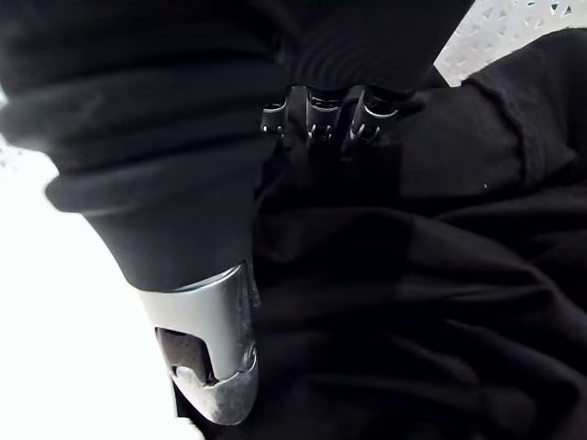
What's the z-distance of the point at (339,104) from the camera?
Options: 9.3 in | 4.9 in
4.9 in
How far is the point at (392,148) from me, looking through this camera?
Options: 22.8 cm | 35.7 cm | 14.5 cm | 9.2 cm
14.5 cm
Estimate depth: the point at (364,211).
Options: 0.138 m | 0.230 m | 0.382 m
0.138 m
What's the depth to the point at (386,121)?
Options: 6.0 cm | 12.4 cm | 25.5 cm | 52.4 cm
12.4 cm
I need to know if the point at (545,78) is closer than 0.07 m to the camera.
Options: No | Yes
No
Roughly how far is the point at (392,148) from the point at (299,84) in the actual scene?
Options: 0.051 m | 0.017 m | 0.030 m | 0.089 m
0.089 m
